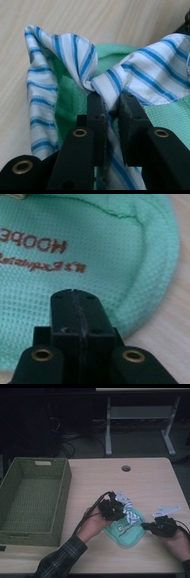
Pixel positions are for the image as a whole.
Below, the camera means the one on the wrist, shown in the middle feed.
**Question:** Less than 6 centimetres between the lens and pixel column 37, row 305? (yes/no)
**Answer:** no

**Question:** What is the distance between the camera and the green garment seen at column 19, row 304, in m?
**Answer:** 0.11

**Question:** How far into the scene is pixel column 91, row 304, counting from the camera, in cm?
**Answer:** 9

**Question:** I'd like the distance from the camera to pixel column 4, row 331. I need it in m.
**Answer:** 0.10

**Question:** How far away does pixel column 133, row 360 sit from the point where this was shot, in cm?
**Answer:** 7

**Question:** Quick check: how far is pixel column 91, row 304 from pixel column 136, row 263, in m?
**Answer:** 0.05

